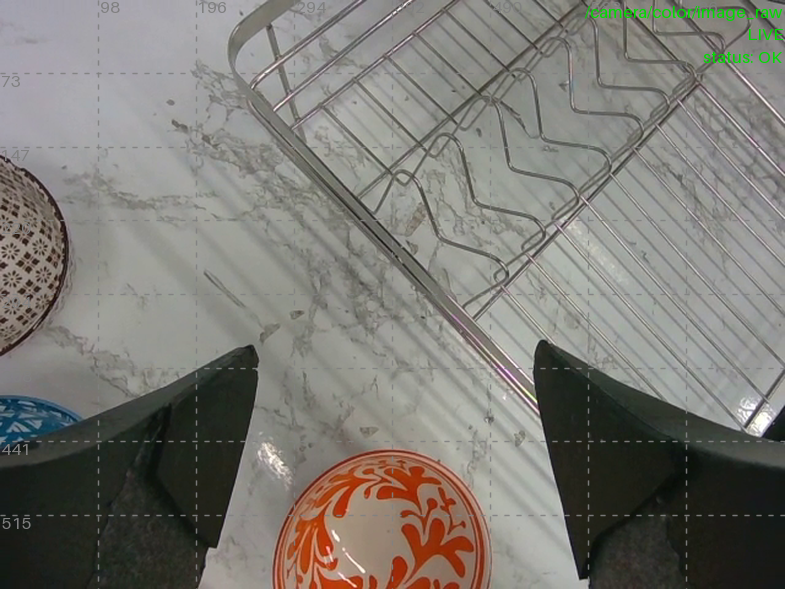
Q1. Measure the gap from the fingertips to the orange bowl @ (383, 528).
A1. Approx. 193 millimetres

